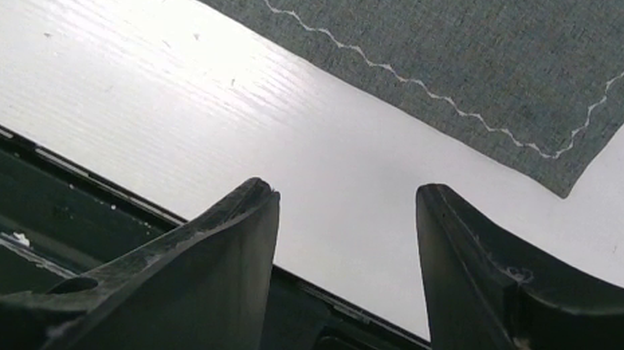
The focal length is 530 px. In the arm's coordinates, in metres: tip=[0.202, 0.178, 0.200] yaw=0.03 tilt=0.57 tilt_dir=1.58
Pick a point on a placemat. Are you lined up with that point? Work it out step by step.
Placemat: pixel (513, 10)
Going straight down, the gripper lands at: (345, 64)
Offset right in the picture: about 0.102 m
Offset up in the picture: about 0.034 m
Picture right, in the arm's axes = (cos(yaw), sin(yaw)) = (cos(0.03), sin(0.03)) = (1.000, 0.030)
Picture up, in the arm's axes = (-sin(yaw), cos(yaw)) = (-0.030, 1.000)
Move = offset right * picture right + offset up * picture up = 0.102 * (1.000, 0.030) + 0.034 * (-0.030, 1.000) = (0.101, 0.037) m
New position = tip + move = (0.202, 0.178) + (0.101, 0.037) = (0.303, 0.215) m
Length of the move = sqrt(0.101^2 + 0.037^2) = 0.108 m
Lined up (within 0.02 m)? 0.108 >= 0.02, so no
